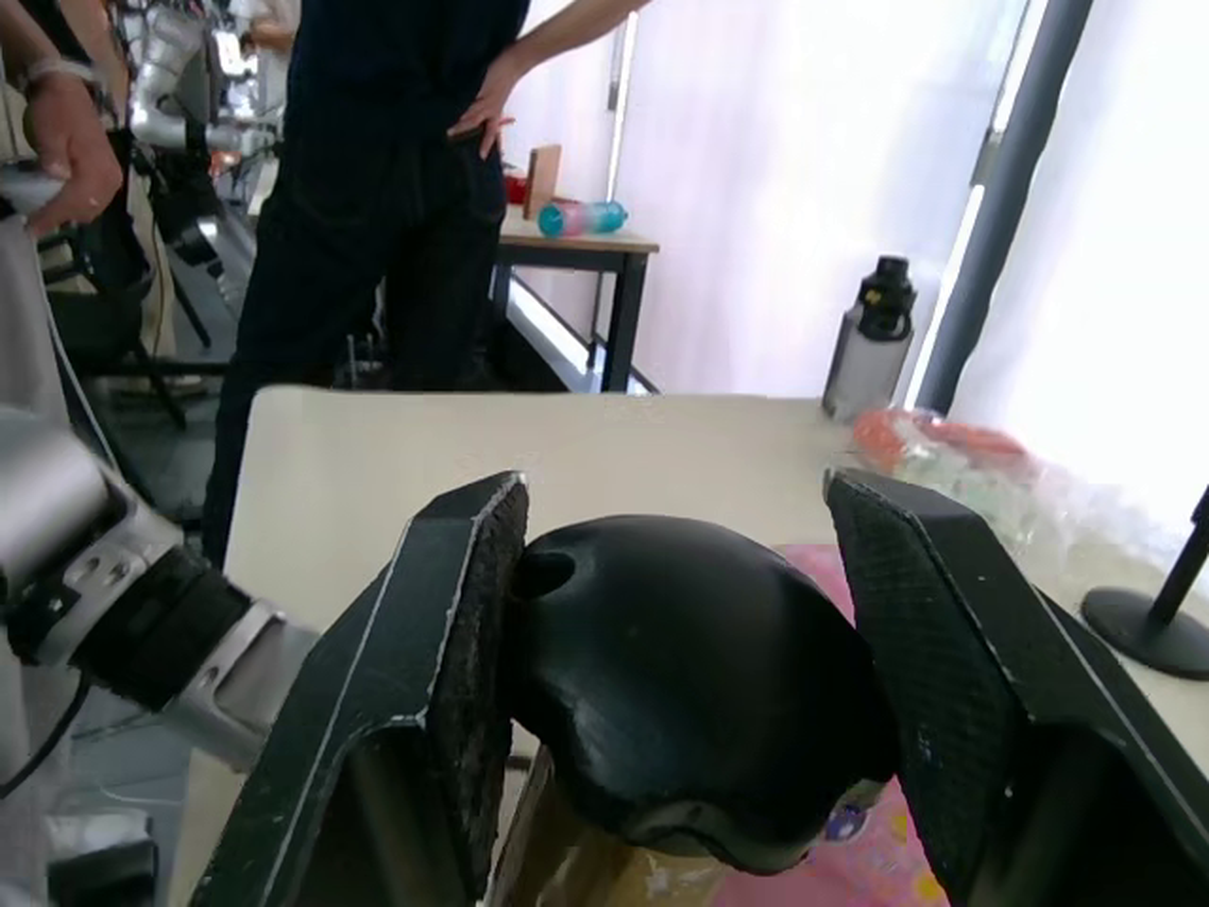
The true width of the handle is 0.042 meters.
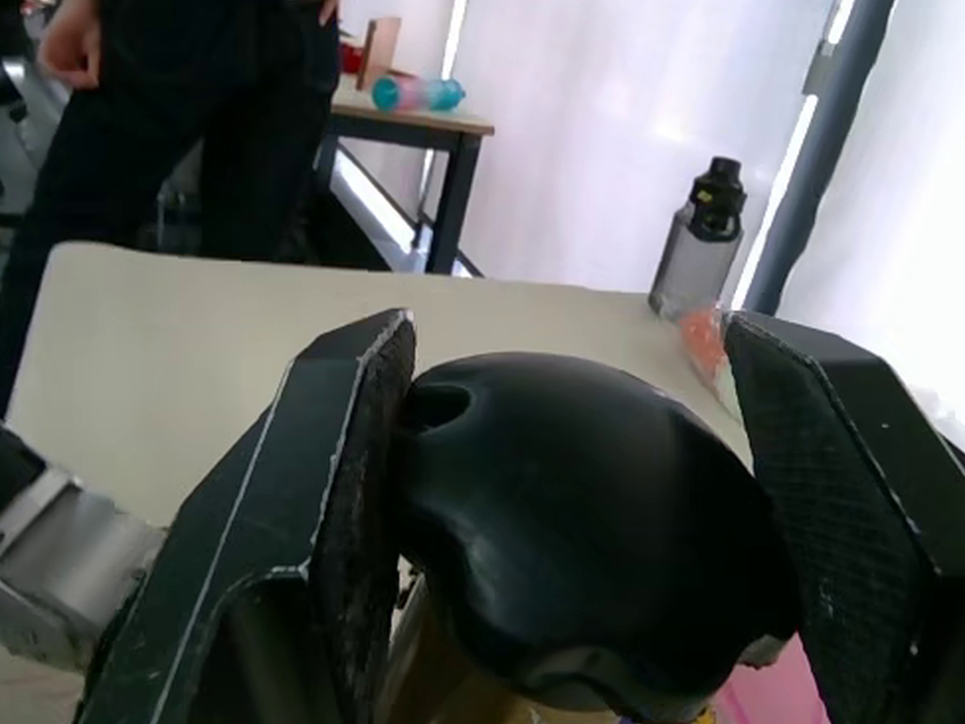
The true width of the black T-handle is 0.043 meters.
